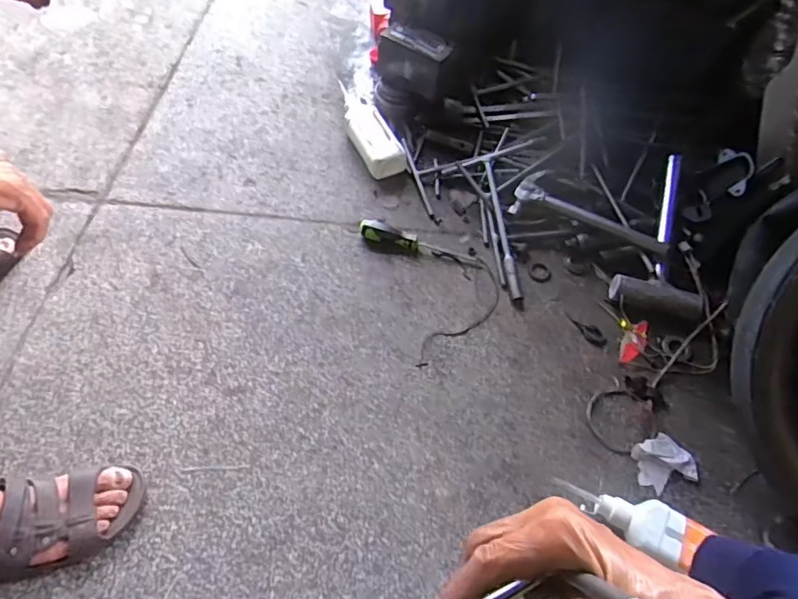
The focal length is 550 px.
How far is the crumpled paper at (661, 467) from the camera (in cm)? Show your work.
Edge pixels: (637, 480), (695, 460)
Real span ≈ 9.0 cm
Apparent span = √((695 − 637)² + (480 − 460)²) = 61 px
Depth = focal length × real span / apparent span = 550 × 9.0 / 61 = 81.1 cm
